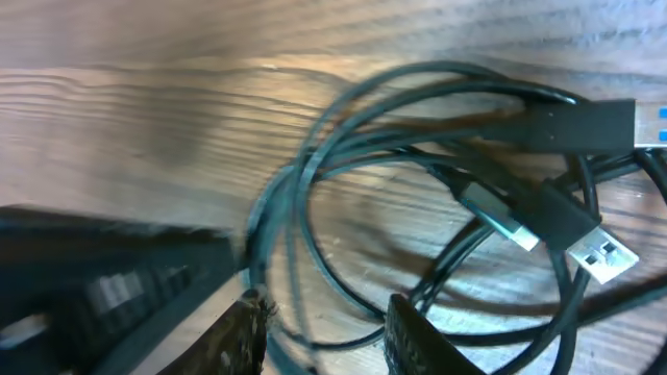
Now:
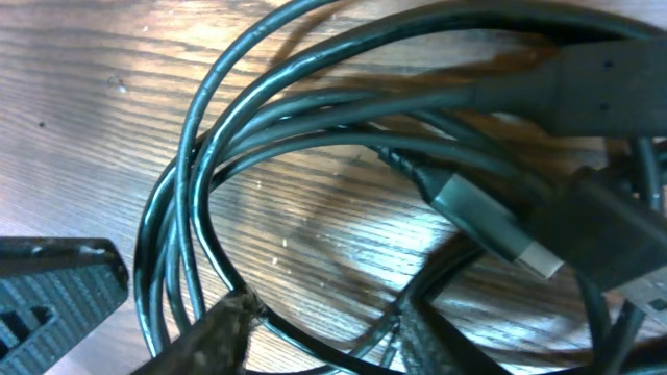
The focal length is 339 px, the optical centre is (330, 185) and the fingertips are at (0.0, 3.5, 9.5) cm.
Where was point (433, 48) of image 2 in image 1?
[445, 106]
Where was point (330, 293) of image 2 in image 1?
[377, 271]
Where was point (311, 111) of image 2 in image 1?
[378, 140]
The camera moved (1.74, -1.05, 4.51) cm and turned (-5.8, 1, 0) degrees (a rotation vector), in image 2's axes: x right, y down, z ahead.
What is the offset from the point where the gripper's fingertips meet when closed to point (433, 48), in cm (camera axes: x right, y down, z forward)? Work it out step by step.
Same point in image 1: (445, 106)
Lens distortion: small
Corrected for the turn = (445, 106) rotated by (5.8, -1, 0) degrees = (442, 69)
Shift in y = 69 - 48 = 21 px
Pixels from centre = 69 - 185 = -116 px
Depth = (focal length * move down - pixels from centre * move ahead) / shift = (339 * (-1.05) - (-116) * 4.51) / 21 = (-355.95 - (-523.16)) / 21 = 167.21 / 21 = 8.0 cm
Right of the camera = (x - centre x) * depth / focal length = (433 - 330) * 8.0 / 339 = 2.4 cm
Down from the camera = (y - centre y) * depth / focal length = (48 - 185) * 8.0 / 339 = -3.2 cm
From the fingertips = (right, down, depth) - fingertips = (2.4, -3.2, 8.0) - (0.0, 3.5, 9.5) = (2.4, -6.7, -1.5) cm
Between the fingers? no
